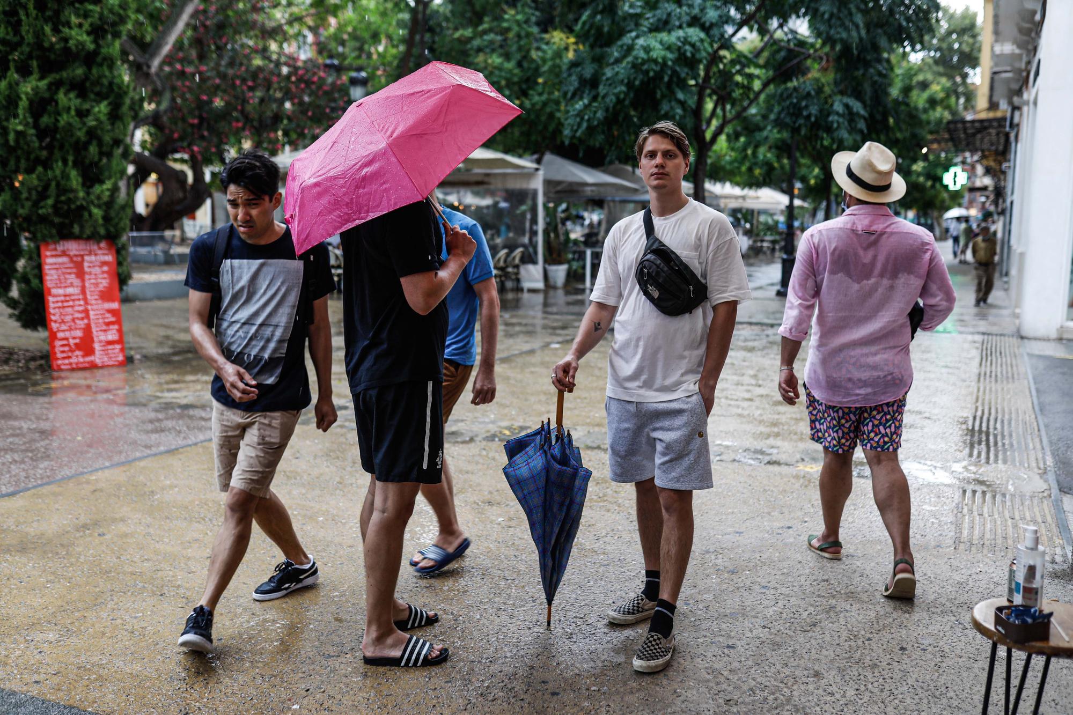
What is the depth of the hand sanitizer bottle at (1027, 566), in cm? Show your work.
Edges: (1031, 525), (1026, 605)
True size ≈ 22.0 cm
Apparent size = √((1031 - 1026)² + (605 - 525)²) = 80 px
Focal length ≈ 910 px
Depth = focal length · true size / apparent size = 910 · 22.0 / 80 = 250.2 cm
